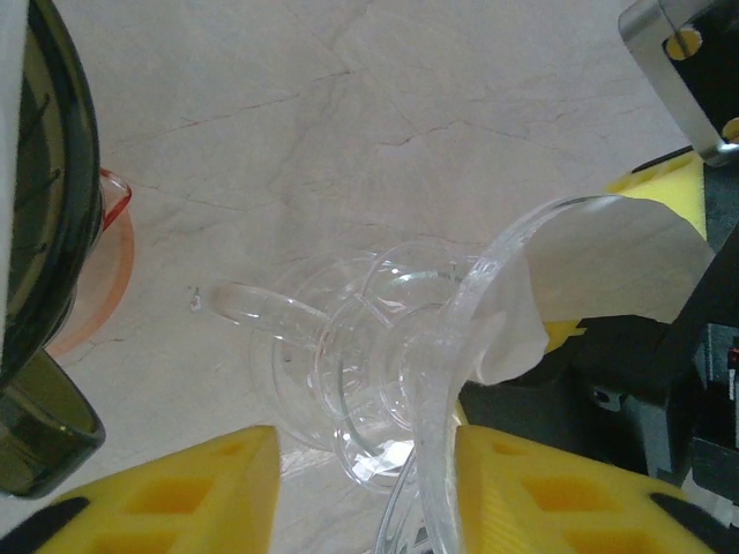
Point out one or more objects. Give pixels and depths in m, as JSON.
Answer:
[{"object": "dripper", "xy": [370, 369], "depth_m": 0.268}]

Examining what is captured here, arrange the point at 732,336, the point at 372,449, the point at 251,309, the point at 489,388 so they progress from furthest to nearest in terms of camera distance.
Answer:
the point at 372,449, the point at 251,309, the point at 489,388, the point at 732,336

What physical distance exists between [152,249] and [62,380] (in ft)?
0.460

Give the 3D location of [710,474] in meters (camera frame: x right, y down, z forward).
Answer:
(0.077, 0.044, 0.099)

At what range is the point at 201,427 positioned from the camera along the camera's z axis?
0.749 feet

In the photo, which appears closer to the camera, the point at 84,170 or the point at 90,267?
the point at 84,170

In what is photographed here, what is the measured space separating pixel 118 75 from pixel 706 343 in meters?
0.254

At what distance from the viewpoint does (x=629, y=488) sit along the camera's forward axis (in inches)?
2.53

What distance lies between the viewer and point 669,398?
0.272ft

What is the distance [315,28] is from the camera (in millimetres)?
263

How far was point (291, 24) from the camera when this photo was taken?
0.256 metres

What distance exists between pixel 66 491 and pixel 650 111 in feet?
1.620

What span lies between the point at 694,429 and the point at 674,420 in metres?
0.016

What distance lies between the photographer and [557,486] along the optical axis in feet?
0.230

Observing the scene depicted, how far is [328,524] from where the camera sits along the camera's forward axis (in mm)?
255

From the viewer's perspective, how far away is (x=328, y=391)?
0.258 m

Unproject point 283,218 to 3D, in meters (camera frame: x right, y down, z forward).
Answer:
(-0.044, -0.033, 0.251)

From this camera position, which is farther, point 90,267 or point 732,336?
point 90,267
